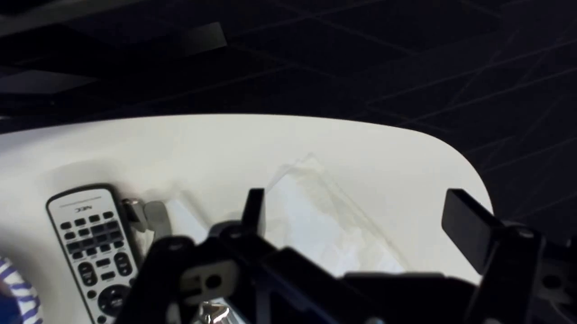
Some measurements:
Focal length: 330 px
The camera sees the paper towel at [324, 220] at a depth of 33 centimetres.
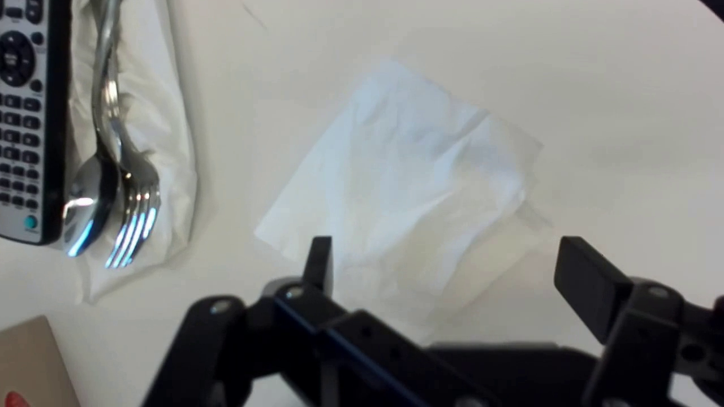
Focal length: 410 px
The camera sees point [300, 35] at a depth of 20 centimetres.
